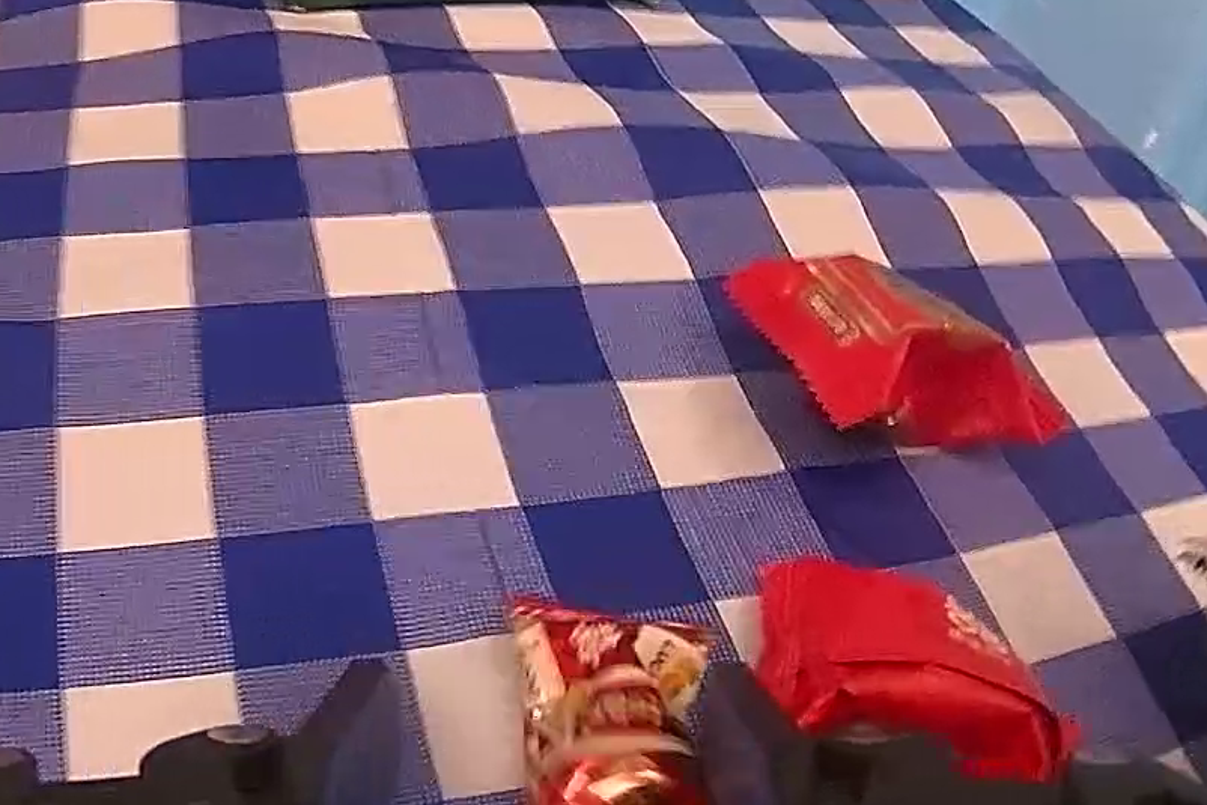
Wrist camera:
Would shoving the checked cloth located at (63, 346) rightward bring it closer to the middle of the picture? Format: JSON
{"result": "yes"}
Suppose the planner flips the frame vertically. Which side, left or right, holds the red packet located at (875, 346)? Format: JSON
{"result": "right"}
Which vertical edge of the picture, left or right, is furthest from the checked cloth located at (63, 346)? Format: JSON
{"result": "right"}
